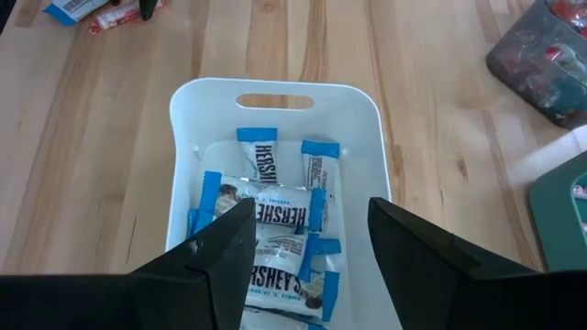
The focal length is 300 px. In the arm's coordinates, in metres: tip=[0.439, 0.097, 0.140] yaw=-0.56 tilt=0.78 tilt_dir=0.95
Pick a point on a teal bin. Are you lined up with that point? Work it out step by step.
Teal bin: pixel (559, 211)
Where the gripper would land, going straight down: (296, 251)
Error right in the picture ≈ 0.217 m
Error up in the picture ≈ 0.036 m
Picture right, in the arm's axes = (cos(yaw), sin(yaw)) = (cos(-0.56), sin(-0.56)) = (0.847, -0.531)
Picture up, in the arm's axes = (-sin(yaw), cos(yaw)) = (0.531, 0.847)
Move = error right × picture right + error up × picture up = 0.217 × (0.847, -0.531) + 0.036 × (0.531, 0.847) = (0.203, -0.085) m
New position = tip + move = (0.439, 0.097) + (0.203, -0.085) = (0.642, 0.012) m
Length of the move = √(0.203² + (-0.085)²) = 0.220 m
Lined up (within 0.02 m)? 0.220 ≥ 0.02, so no
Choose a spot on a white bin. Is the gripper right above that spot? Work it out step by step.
White bin: pixel (341, 119)
Where the gripper would land, going straight down: (296, 251)
Error right in the picture ≈ 0.033 m
Error up in the picture ≈ 0.098 m
Picture right, in the arm's axes = (cos(yaw), sin(yaw)) = (cos(-0.56), sin(-0.56)) = (0.847, -0.531)
Picture up, in the arm's axes = (-sin(yaw), cos(yaw)) = (0.531, 0.847)
Move = error right × picture right + error up × picture up = 0.033 × (0.847, -0.531) + 0.098 × (0.531, 0.847) = (0.080, 0.065) m
New position = tip + move = (0.439, 0.097) + (0.080, 0.065) = (0.519, 0.162) m
Length of the move = √(0.080² + 0.065²) = 0.103 m
Lined up (within 0.02 m)? 0.103 ≥ 0.02, so no
